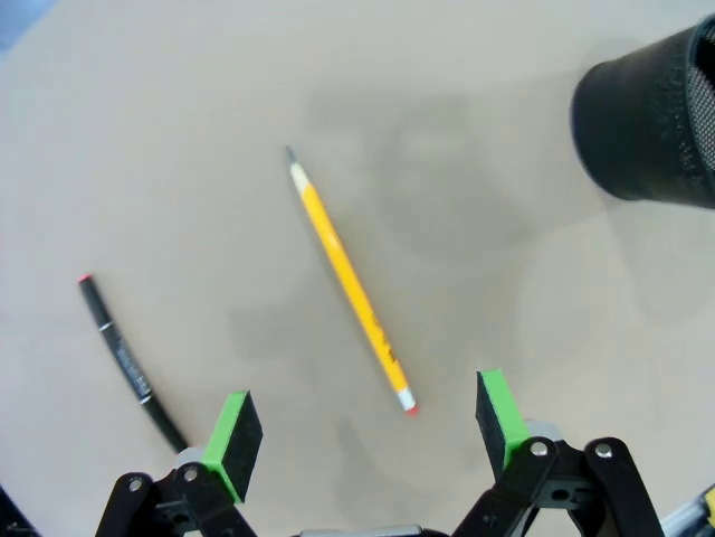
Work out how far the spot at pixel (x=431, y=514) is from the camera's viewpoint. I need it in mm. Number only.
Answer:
248
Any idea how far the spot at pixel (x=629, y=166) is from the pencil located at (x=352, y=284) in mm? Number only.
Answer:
149
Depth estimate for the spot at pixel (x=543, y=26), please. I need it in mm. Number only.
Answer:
175
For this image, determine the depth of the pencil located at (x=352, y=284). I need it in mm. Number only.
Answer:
207
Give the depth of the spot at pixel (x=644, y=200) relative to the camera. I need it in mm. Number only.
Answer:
193
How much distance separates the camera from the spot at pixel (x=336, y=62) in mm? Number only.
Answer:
187
